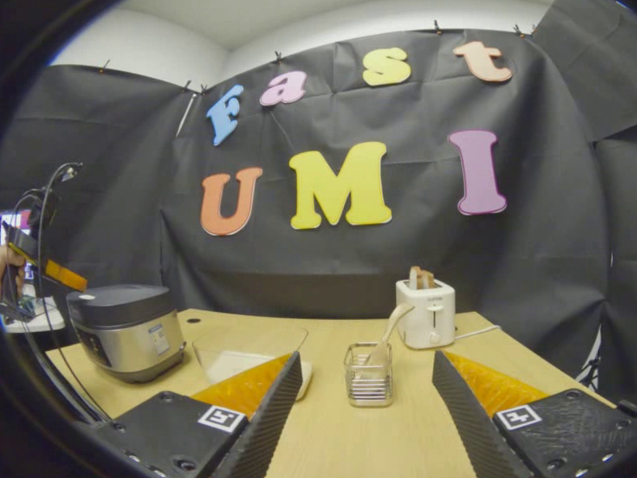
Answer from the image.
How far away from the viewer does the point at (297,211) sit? 94.4cm.
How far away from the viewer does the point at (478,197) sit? 67.8cm.
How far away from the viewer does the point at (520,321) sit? 61.1cm.
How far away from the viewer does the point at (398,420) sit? 27.8cm.
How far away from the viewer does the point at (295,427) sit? 28.3cm.
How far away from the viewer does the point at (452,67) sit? 72.8cm.
